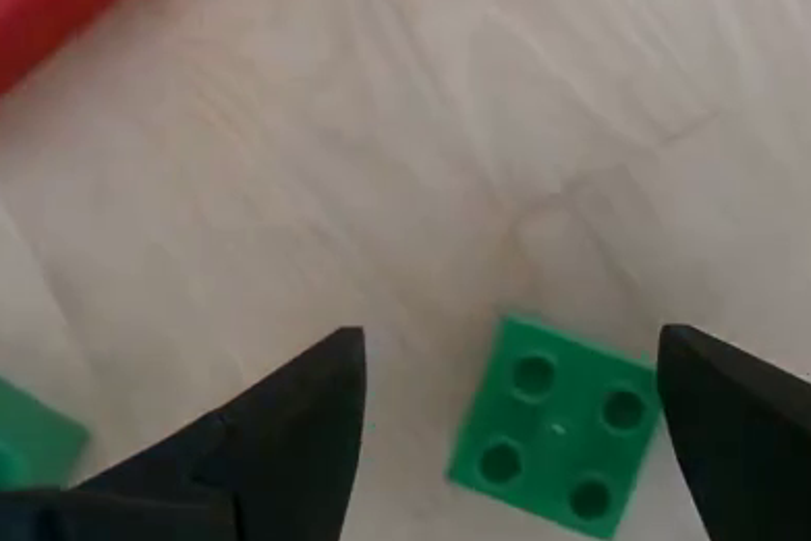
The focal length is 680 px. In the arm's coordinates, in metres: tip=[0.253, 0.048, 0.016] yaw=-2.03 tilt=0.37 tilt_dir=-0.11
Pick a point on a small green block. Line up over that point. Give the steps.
Small green block: pixel (561, 425)
Where the gripper would land: (513, 343)
Offset right in the image: about 0.008 m
Offset up in the image: about -0.014 m
Image right, in the arm's axes = (cos(yaw), sin(yaw)) = (cos(-2.03), sin(-2.03)) = (-0.443, -0.896)
Image up, in the arm's axes = (-sin(yaw), cos(yaw)) = (0.896, -0.443)
Move = offset right * image right + offset up * image up = 0.008 * (-0.443, -0.896) + (-0.014) * (0.896, -0.443) = (-0.016, -0.001) m
Goal = tip + move = (0.253, 0.048) + (-0.016, -0.001) = (0.237, 0.047) m
Distance to move = sqrt((-0.016)^2 + (-0.001)^2) = 0.016 m
Lined up already (within 0.02 m)? 0.016 < 0.02, so yes
